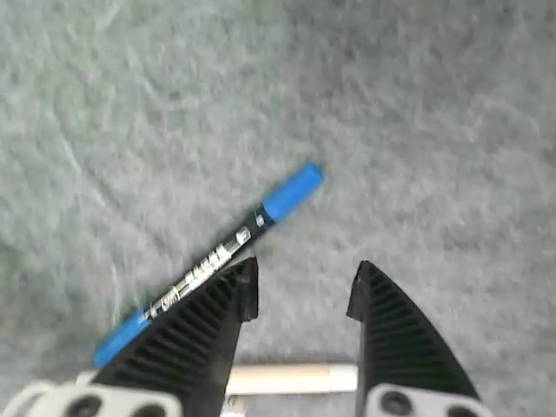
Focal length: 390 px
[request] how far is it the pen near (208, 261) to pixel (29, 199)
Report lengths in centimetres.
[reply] 8.3 centimetres
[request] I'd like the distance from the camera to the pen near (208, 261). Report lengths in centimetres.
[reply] 17.4 centimetres
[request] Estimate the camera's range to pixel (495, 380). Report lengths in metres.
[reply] 0.186 metres
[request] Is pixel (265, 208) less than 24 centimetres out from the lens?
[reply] Yes
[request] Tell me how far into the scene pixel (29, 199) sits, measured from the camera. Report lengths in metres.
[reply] 0.173 metres
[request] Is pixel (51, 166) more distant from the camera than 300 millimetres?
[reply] No
